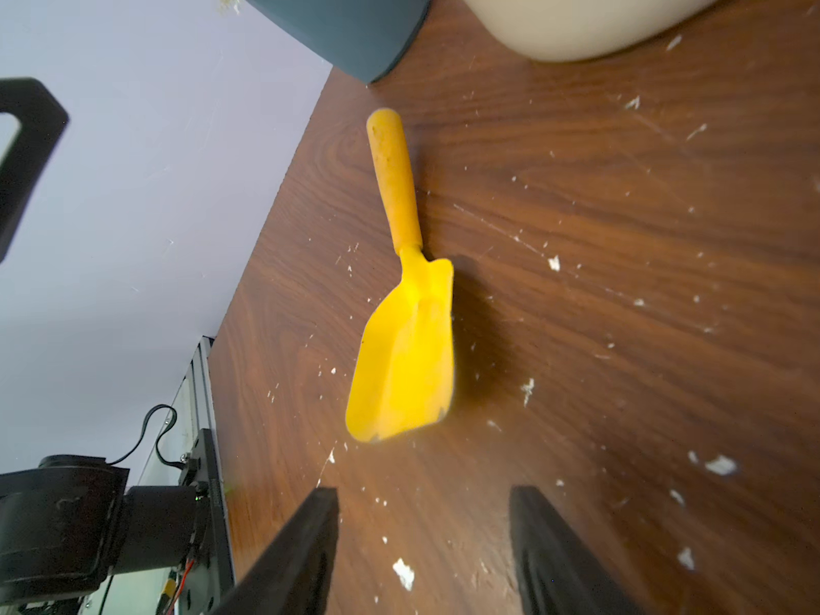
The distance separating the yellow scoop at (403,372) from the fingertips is 8.3 cm.
